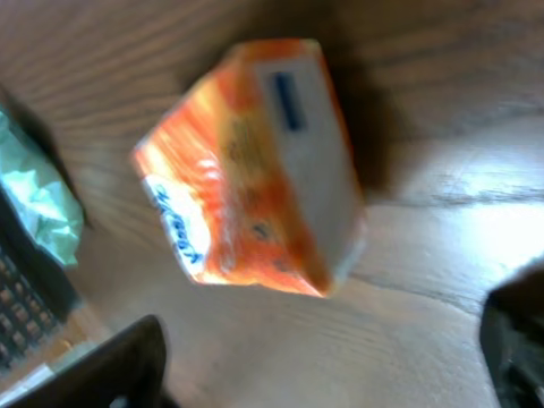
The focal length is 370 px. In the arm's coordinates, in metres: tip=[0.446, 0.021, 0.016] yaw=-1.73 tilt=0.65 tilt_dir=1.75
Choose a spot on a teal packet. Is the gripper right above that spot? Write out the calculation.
Teal packet: pixel (49, 211)
Spot straight below the gripper: (372, 266)
Offset right in the image ~ -0.262 m
Offset up in the image ~ -0.089 m (measured in the arm's xy plane; from this camera angle, the point appears above the landing spot)
Image right, in the arm's axes = (cos(yaw), sin(yaw)) = (cos(-1.73), sin(-1.73)) = (-0.159, -0.987)
Image up, in the arm's axes = (-sin(yaw), cos(yaw)) = (0.987, -0.159)
Move = offset right * image right + offset up * image up = -0.262 * (-0.159, -0.987) + (-0.089) * (0.987, -0.159) = (-0.046, 0.273) m
Goal = tip + move = (0.446, 0.021) + (-0.046, 0.273) = (0.400, 0.294) m
Length of the move = sqrt((-0.046)**2 + 0.273**2) = 0.277 m
Lined up (within 0.02 m)? 0.277 >= 0.02, so no
